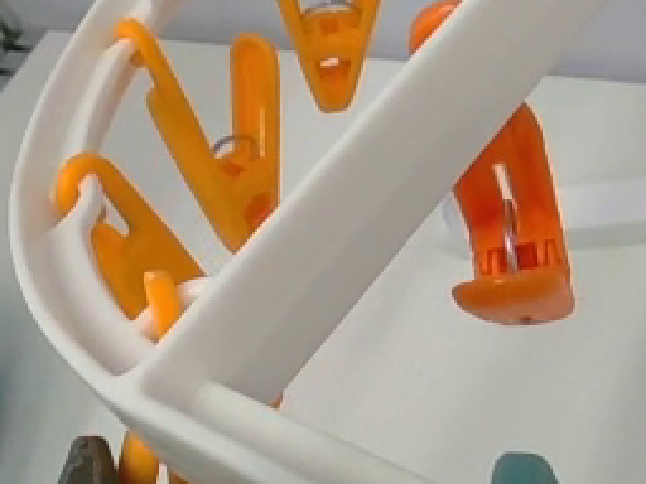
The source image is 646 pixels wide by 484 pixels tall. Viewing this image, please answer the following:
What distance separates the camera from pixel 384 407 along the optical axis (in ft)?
1.744

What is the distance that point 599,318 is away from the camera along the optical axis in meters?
0.526

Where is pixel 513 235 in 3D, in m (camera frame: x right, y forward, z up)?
(0.031, 0.168, 0.001)

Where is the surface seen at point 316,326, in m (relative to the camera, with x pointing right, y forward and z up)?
(-0.001, 0.121, -0.010)

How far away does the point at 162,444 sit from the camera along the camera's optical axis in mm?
113

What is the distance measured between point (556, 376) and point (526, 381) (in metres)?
0.015

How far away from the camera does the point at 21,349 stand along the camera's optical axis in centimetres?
64.6

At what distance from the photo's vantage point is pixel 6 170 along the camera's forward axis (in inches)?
30.69

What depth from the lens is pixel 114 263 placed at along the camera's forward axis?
157mm

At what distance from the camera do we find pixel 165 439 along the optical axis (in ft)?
0.367

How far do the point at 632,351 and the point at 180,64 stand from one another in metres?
0.436

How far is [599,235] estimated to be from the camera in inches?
21.61

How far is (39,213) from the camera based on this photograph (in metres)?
0.160

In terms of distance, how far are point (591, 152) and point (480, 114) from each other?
48.3 cm

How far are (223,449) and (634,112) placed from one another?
0.538 m

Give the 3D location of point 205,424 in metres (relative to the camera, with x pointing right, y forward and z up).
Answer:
(-0.014, 0.113, -0.021)
